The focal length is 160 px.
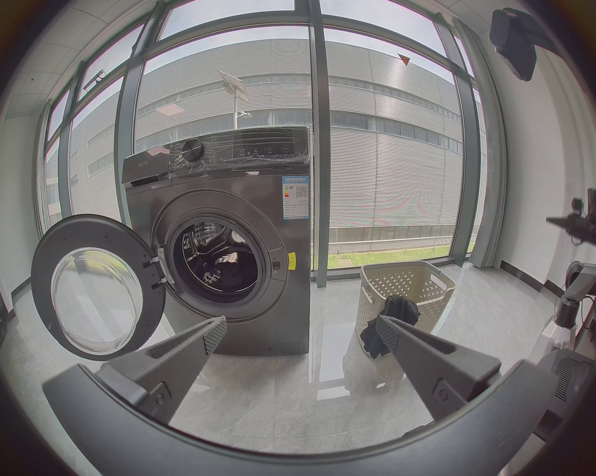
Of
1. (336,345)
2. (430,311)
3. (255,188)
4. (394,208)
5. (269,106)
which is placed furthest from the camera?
(394,208)

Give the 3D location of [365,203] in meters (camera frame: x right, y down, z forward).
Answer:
(0.473, -0.230, 1.064)

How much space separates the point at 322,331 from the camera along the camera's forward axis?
0.753 metres

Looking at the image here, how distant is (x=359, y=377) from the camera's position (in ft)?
1.626

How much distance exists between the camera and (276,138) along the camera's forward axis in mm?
362

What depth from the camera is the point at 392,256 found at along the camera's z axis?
1.238 metres

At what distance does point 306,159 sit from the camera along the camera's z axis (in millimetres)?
373

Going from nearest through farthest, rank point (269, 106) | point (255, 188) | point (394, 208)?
point (255, 188) → point (269, 106) → point (394, 208)

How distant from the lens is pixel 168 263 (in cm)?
44.5

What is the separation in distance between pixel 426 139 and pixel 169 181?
5.179 feet

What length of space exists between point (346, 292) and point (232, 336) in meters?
0.781

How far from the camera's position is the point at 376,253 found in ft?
3.984

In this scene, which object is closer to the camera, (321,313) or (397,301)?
(397,301)

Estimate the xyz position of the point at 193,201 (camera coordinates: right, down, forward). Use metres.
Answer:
(-0.284, -0.097, 0.391)

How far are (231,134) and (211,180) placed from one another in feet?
0.424

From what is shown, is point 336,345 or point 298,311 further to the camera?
point 336,345

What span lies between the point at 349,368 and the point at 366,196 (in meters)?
1.004

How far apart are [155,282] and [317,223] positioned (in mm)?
856

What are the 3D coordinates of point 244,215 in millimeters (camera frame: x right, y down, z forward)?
(-140, -56, 414)

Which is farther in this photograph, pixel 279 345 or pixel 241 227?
pixel 279 345

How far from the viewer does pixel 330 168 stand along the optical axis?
2.889 ft

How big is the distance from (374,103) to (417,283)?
3.742ft

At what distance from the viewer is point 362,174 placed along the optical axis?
3.252 feet
